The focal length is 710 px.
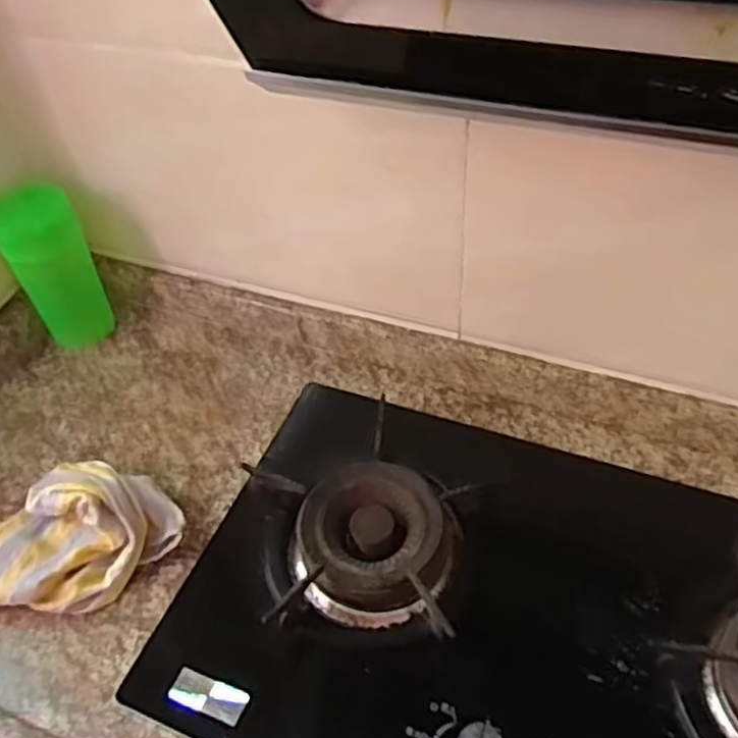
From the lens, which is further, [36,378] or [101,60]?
[36,378]

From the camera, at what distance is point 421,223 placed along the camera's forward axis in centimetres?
76.4

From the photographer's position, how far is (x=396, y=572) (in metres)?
0.646

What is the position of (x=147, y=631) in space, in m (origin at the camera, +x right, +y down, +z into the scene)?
(-0.213, 0.252, 0.681)

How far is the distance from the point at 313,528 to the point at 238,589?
9.2cm

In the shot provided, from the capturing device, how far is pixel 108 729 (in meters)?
0.622

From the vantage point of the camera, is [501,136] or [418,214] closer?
[501,136]

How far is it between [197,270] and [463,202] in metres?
0.404

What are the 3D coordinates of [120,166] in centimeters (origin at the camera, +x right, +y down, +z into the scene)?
(-30.6, -25.0, 87.2)

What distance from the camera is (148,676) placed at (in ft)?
2.105

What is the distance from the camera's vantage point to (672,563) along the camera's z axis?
66.1cm

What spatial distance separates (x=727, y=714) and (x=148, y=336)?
2.548 ft

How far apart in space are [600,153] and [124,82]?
1.712 ft

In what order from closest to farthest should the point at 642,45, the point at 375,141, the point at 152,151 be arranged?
the point at 642,45, the point at 375,141, the point at 152,151

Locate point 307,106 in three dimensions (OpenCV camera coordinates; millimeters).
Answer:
(-64, -270, 727)

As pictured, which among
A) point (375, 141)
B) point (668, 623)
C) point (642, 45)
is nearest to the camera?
point (642, 45)

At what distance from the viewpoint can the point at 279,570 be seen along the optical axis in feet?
2.287

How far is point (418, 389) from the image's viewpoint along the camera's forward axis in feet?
2.876

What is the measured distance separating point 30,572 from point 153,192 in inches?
18.45

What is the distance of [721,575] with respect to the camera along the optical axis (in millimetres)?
655

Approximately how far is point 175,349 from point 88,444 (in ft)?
0.583

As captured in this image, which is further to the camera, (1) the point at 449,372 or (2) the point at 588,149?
(1) the point at 449,372

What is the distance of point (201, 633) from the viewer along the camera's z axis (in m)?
0.662
